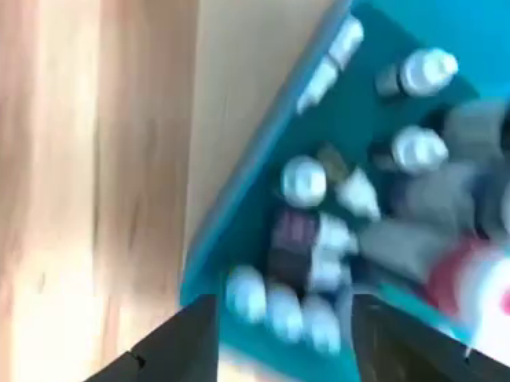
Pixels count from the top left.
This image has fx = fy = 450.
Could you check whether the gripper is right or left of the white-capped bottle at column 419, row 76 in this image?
Left.
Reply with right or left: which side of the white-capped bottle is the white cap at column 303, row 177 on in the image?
Left.
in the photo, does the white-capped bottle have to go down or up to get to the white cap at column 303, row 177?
Down.
